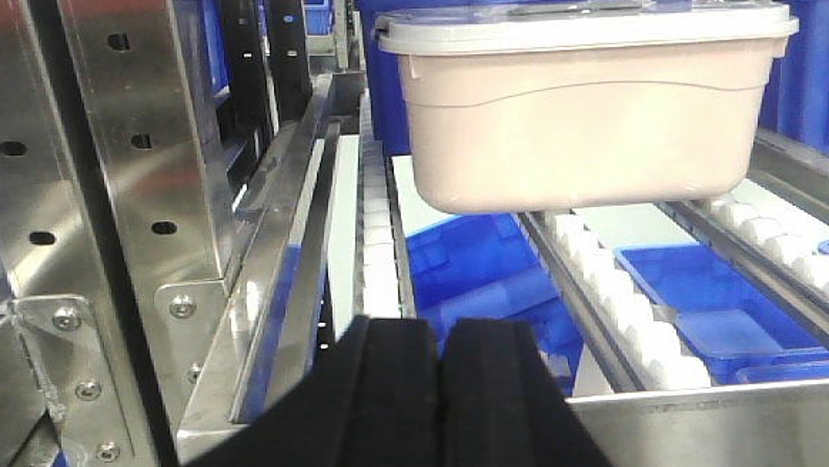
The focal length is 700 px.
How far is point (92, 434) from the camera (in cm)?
41.0
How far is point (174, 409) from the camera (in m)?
0.41
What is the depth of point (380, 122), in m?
0.74
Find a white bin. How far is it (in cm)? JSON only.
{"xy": [584, 112], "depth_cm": 53.5}
